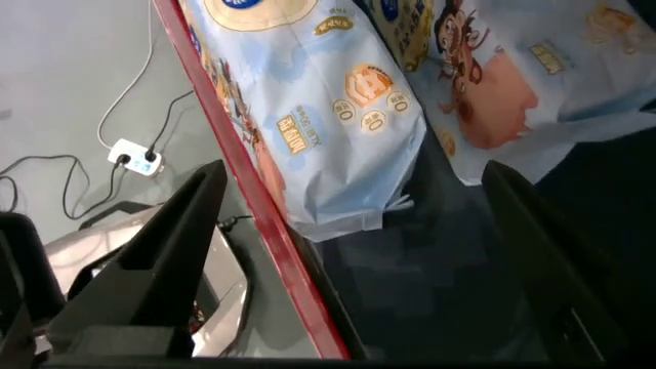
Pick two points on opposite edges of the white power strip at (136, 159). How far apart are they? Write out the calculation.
Real span ≈ 9.0 cm
Edge pixels: (132, 171), (141, 147)
Span in pixels = √((141 - 132)² + (171 - 147)²) = 26 px
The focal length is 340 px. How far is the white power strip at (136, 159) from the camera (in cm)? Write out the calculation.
Depth = focal length · real span / span in pixels = 340 · 9.0 / 26 = 117.7 cm
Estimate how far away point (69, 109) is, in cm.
124.5
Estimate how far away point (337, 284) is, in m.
0.226
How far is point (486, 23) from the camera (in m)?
0.158
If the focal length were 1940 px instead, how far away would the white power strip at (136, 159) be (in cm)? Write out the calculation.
Depth = focal length · real span / span in pixels = 1940 · 9.0 / 26 = 671.5 cm
